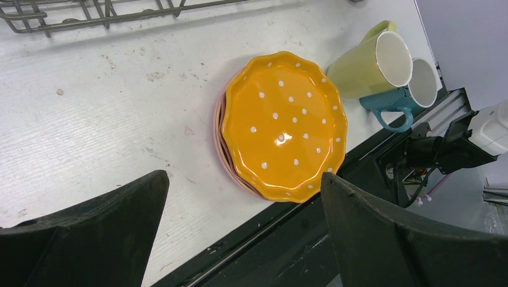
Operator: To back off from the blue-handled mug at (x=413, y=97), should the gripper head left or right in the camera's view?
Robot: left
Operator: Left or right: which direction should I push the pale-yellow mug at (x=372, y=70) to widen its gap from the photo's centre line?
Robot: right
Operator: To keep clear of the pale-yellow mug at (x=372, y=70), which way should the gripper head, right or left, from the camera's view?
Robot: left
